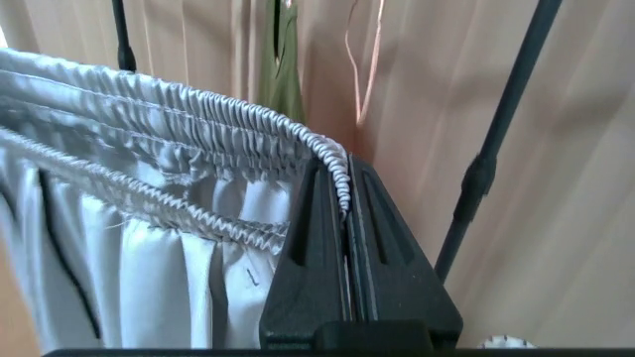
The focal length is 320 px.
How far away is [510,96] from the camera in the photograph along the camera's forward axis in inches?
12.39

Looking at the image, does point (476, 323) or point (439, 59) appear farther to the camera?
point (476, 323)

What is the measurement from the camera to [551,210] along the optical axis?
59.1 centimetres

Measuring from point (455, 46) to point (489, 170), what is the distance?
255mm

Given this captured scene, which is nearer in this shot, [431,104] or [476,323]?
[431,104]

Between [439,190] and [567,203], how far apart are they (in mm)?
218

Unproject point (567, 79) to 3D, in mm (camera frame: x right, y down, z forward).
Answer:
(379, -149, 480)

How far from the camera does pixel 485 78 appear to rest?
51.8 cm

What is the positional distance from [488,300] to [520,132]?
0.422 meters

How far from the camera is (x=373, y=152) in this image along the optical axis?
2.176ft

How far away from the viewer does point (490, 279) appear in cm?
71.8

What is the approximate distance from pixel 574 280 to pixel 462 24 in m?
0.559

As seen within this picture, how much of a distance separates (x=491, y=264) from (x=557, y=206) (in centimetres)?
18.6

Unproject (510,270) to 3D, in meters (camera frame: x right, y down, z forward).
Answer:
(0.421, 0.198, 0.690)

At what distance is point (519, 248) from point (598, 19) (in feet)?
1.390

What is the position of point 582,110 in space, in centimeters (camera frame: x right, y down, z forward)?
(41.4, -10.5, 49.3)

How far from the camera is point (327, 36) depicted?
22.53 inches

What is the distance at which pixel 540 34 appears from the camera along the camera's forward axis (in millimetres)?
282

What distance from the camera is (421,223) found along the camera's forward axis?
0.711 metres

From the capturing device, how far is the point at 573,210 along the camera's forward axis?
1.890 feet
